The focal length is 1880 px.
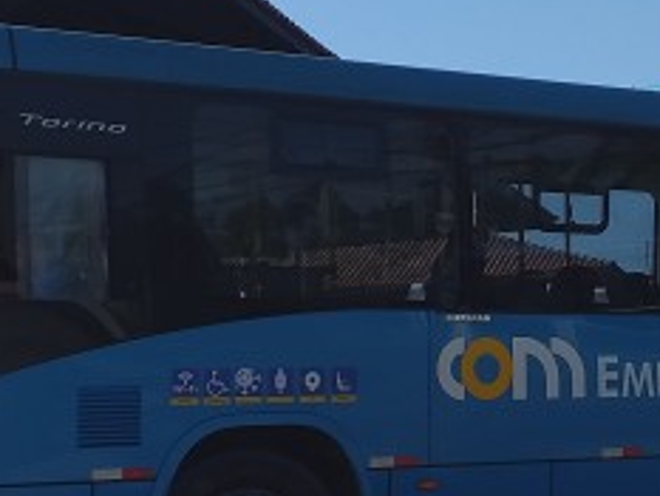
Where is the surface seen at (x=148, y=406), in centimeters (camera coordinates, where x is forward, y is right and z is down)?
(1017, -96, 84)

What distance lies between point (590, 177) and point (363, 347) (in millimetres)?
2058

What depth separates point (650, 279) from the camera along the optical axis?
1208cm

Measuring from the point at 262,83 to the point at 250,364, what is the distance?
1613 mm

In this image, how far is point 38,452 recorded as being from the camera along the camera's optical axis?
9819 mm

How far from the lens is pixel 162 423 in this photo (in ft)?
33.5

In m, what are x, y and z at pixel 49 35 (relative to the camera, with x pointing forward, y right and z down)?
(10.23, -1.49, -1.14)

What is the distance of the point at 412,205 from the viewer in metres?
11.2

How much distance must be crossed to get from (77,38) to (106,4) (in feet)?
40.9

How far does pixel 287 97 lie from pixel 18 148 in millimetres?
1688

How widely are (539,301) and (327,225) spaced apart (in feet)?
5.18

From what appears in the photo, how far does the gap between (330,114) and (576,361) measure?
226 centimetres

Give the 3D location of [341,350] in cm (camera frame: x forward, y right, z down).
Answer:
(1082, 7, 58)

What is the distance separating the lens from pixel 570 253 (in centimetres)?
1179

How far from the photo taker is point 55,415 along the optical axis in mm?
9886

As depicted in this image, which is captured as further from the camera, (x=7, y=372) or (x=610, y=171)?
(x=610, y=171)

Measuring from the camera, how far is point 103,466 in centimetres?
1002

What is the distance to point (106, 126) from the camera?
10.3m

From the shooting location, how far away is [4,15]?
71.1 ft

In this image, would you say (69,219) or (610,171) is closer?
(69,219)

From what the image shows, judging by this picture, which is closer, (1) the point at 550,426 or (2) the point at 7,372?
(2) the point at 7,372
